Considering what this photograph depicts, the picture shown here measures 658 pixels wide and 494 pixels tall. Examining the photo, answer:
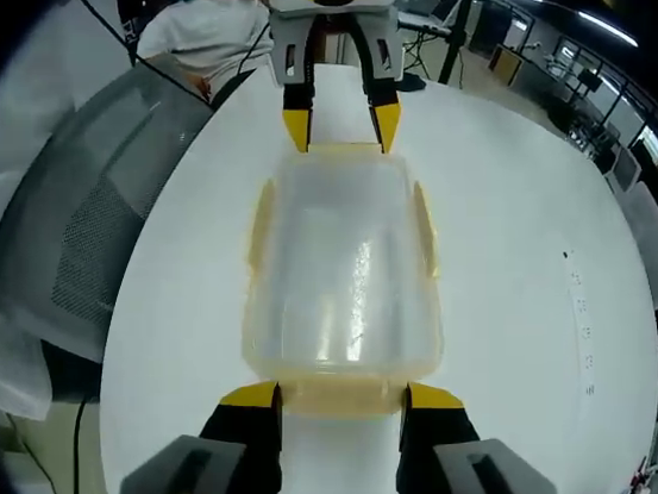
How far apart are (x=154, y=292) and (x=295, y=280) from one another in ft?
0.520

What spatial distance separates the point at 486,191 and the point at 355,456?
357mm

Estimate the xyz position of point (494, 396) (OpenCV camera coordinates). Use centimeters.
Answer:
(15.8, 14.1, 16.9)

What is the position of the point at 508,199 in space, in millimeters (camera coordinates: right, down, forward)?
(265, -76, 300)

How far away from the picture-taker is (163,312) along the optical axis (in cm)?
20.1

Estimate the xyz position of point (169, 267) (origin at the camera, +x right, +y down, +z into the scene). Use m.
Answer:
(-0.168, 0.019, 0.226)

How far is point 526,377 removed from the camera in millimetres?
175

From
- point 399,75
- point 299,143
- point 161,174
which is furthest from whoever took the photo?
point 161,174

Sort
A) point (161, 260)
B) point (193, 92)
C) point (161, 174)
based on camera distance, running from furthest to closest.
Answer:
point (193, 92)
point (161, 174)
point (161, 260)

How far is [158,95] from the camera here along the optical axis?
29.3 centimetres

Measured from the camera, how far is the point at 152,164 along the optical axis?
29.7 cm

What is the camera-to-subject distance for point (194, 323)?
199mm

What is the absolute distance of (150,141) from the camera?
0.288m

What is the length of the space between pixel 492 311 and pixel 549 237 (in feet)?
0.631

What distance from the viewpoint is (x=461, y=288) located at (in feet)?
0.742

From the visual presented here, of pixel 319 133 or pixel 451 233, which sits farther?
pixel 319 133

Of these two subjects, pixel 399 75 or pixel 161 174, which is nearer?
pixel 399 75

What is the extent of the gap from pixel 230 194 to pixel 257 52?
31.54 inches

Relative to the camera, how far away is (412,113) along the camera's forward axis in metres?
0.393

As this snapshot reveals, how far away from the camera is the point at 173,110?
318mm

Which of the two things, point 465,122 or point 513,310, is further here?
point 465,122

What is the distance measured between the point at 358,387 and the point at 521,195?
0.388 metres

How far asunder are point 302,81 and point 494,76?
15.461ft
